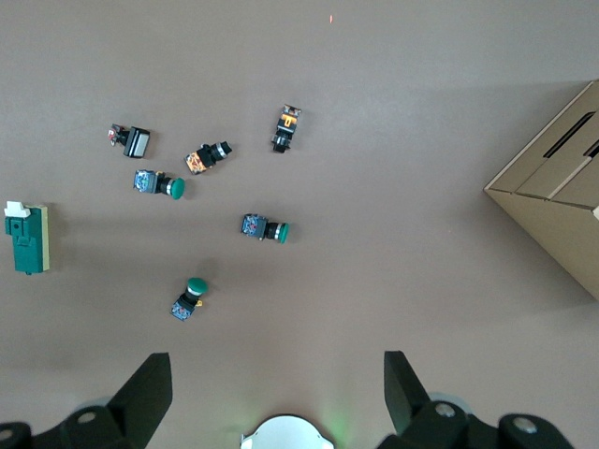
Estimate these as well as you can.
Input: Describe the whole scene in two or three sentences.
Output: Seen from above, several small dark objects with blue, orange, white or green parts lie scattered on a plain grey surface. A green block-like item with a white top sits at the left, and a brown box with dark slots is at the right. Two black gripper fingers and a rounded white part show along the bottom edge.
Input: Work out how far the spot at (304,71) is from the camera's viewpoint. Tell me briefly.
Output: 60.3 cm or so.
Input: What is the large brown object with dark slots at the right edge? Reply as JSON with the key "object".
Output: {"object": "cardboard box"}
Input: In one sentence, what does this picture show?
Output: It shows an overhead view of small toy-like or component-like pieces spread on a grey surface, with a brown box to the right and black gripper fingers at the bottom.
